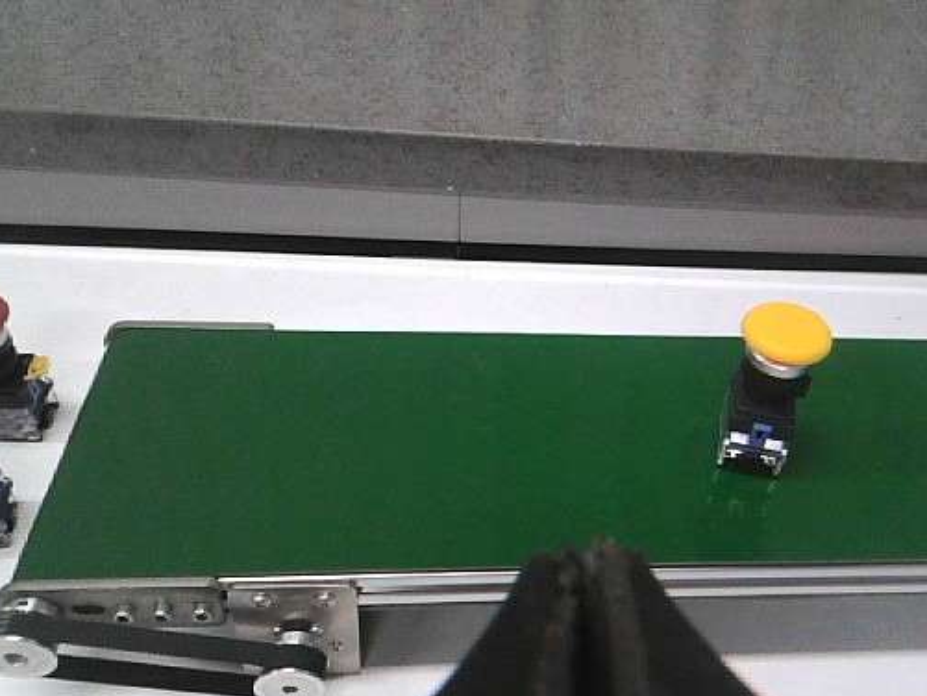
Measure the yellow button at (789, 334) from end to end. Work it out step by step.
Physical size ≈ 3.7 cm
Endpoints: (742, 334), (829, 334)
Size in the image = 829 − 742 = 87 px
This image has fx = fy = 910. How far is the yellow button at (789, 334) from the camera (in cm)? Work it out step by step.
Distance from the camera = focal length × physical size ÷ size in the image = 910 × 3.7 ÷ 87 = 38.7 cm
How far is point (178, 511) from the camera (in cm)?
37.4
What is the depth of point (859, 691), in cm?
42.3
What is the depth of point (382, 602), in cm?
37.0
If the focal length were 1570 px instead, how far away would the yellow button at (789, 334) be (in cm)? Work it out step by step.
Distance from the camera = focal length × physical size ÷ size in the image = 1570 × 3.7 ÷ 87 = 66.8 cm
